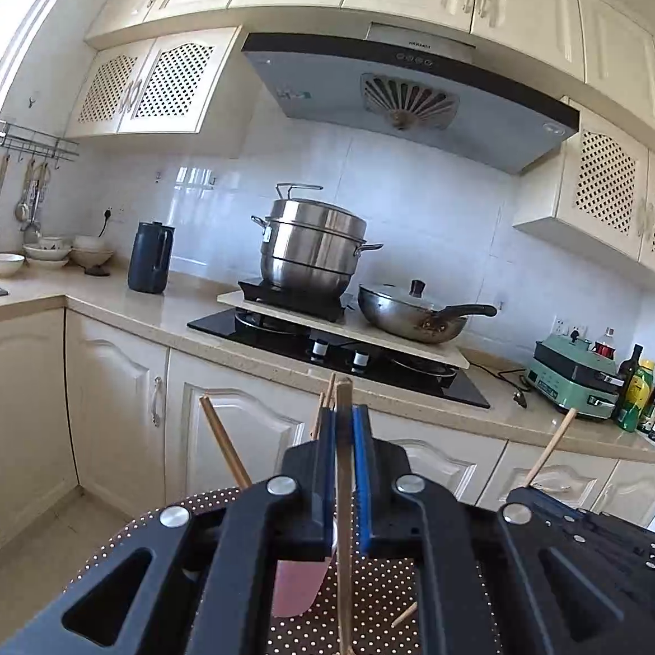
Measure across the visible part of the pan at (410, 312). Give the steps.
Actual size: about 29.7 cm
Opposite edges: (358, 290), (463, 327)
Apparent size = sqrt((463 - 358)^2 + (327 - 290)^2) = 111 px
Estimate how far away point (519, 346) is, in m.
1.210
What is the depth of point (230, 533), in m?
0.061
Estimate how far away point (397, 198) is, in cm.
116.5
